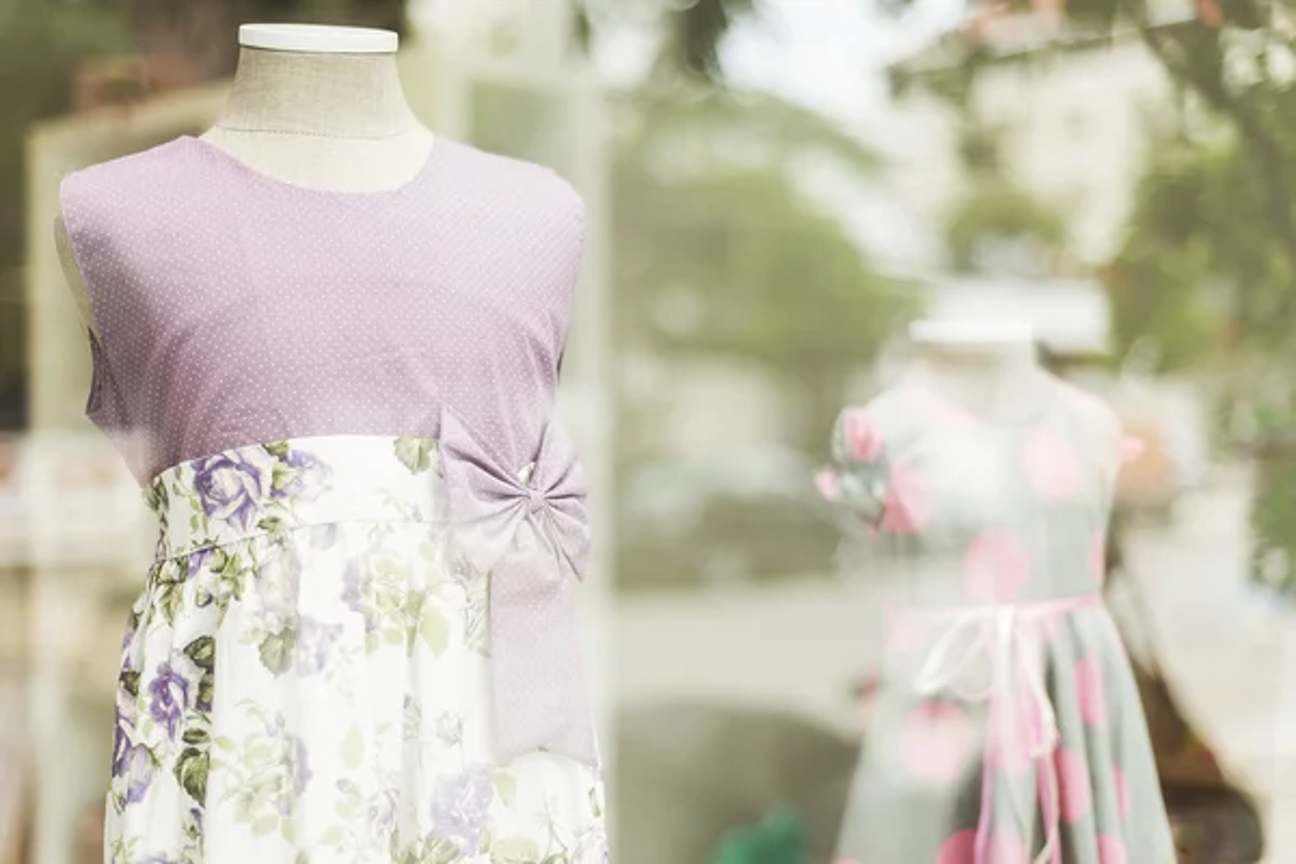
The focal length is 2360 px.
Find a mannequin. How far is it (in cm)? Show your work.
Position in the image: (309, 115)
Edge pixels: (55, 240), (396, 72)
Size in pixels = √((396 - 55)² + (240 - 72)²) = 380 px
Physical size ≈ 20.7 cm
Depth = focal length · physical size / size in pixels = 2360 · 20.7 / 380 = 128.6 cm
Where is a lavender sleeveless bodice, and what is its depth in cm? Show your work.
Position in the image: (361, 357)
Edge pixels: (106, 163), (586, 543)
Size in pixels = √((586 - 106)² + (543 - 163)²) = 612 px
Physical size ≈ 32.7 cm
Depth = focal length · physical size / size in pixels = 2360 · 32.7 / 612 = 126.1 cm
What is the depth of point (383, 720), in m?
1.24
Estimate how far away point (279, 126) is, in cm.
127.9
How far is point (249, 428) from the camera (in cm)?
123.9
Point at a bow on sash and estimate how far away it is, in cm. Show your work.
Position in the image: (528, 584)
Edge pixels: (450, 411), (554, 748)
Size in pixels = √((554 - 450)² + (748 - 411)²) = 353 px
Physical size ≈ 19.1 cm
Depth = focal length · physical size / size in pixels = 2360 · 19.1 / 353 = 127.7 cm
